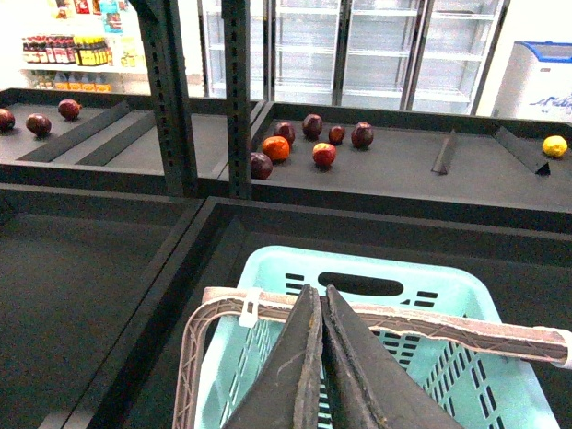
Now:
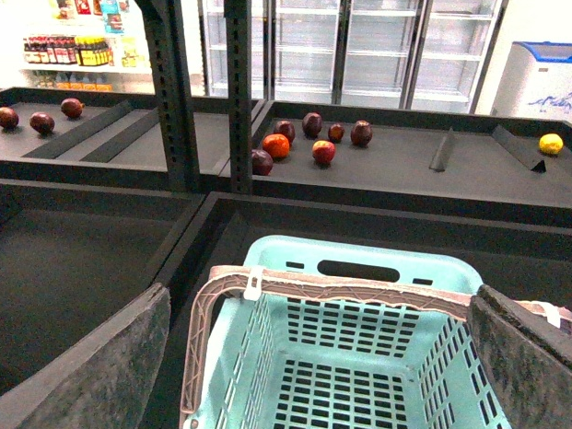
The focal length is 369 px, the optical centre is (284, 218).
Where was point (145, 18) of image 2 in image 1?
[141, 20]
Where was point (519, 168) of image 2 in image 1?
[523, 172]
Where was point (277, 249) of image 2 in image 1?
[276, 261]
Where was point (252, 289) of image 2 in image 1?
[248, 315]
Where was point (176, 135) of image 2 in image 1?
[173, 139]
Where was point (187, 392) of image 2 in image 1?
[179, 423]
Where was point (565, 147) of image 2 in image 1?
[569, 150]
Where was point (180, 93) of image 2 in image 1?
[177, 95]
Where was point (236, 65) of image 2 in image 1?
[234, 68]
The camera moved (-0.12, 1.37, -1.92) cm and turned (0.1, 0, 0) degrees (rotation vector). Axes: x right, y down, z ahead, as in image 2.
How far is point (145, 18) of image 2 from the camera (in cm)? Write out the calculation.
Same point in image 1: (141, 20)
Lens distortion: small
Corrected for the turn = (141, 20) rotated by (-0.1, 0, 0) degrees = (141, 21)
Disparity in x = 141 - 145 = -4 px, too small to triangulate
Estimated depth ≈ 68.0 cm
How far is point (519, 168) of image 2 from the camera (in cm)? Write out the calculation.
Same point in image 1: (523, 172)
Lens distortion: small
Corrected for the turn = (523, 172) rotated by (-0.1, 0, 0) degrees = (523, 173)
Disparity in y = 173 - 168 = 5 px, too small to triangulate
Estimated depth ≈ 121.0 cm
